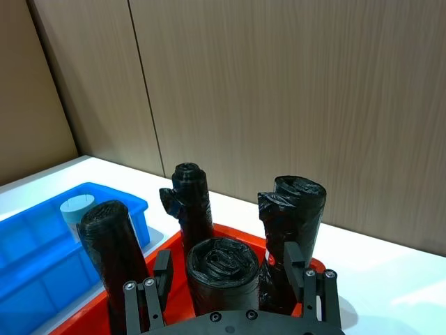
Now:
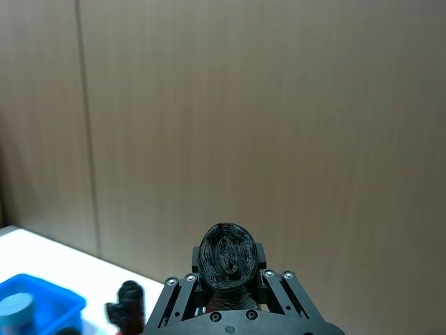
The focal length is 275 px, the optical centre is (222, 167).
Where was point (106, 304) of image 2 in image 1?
[160, 190]
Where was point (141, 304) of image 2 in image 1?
[204, 188]
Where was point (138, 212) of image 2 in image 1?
[197, 115]
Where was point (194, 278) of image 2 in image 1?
on the gripper
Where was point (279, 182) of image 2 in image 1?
[389, 20]
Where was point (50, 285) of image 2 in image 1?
[113, 191]
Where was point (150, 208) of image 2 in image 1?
[211, 107]
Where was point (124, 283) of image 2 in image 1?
[180, 166]
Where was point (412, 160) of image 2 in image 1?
out of view
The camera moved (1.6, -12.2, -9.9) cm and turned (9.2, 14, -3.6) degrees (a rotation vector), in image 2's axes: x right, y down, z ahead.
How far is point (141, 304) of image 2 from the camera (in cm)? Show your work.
Match in image 1: (204, 188)
Lens distortion: small
Without the rotation = (204, 188) rotated by (-9.2, -14, 3.6) degrees = (130, 232)
Parallax in y = 232 - 304 = -72 px
Pixels from centre = 232 - 167 = 65 px
Depth = (focal length * move down - pixels from centre * move ahead) / parallax = (275 * (-12.2) - 65 * (-9.9)) / (-72) = (-3355 - (-643.5)) / (-72) = -2711.5 / (-72) = 37.7 cm
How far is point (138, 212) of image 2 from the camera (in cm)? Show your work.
Match in image 1: (197, 115)
Lens distortion: small
Without the rotation = (197, 115) rotated by (-9.2, -14, 3.6) degrees = (129, 155)
Parallax in y = 155 - 212 = -57 px
Pixels from centre = 155 - 167 = -12 px
Depth = (focal length * move down - pixels from centre * move ahead) / parallax = (275 * (-12.2) - (-12) * (-9.9)) / (-57) = (-3355 - 118.8) / (-57) = -3473.8 / (-57) = 60.9 cm
